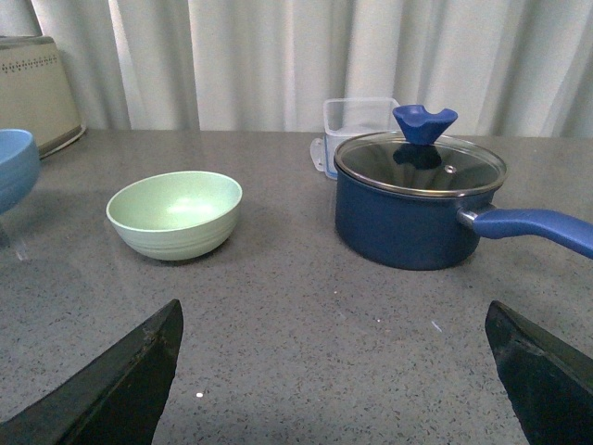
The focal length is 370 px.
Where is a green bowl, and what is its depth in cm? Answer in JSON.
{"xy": [173, 217], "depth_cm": 42.2}
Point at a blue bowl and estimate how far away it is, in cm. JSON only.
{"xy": [19, 153], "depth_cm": 34.3}
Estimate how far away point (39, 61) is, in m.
0.602
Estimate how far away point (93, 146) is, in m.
0.691
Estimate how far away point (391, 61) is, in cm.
67.7
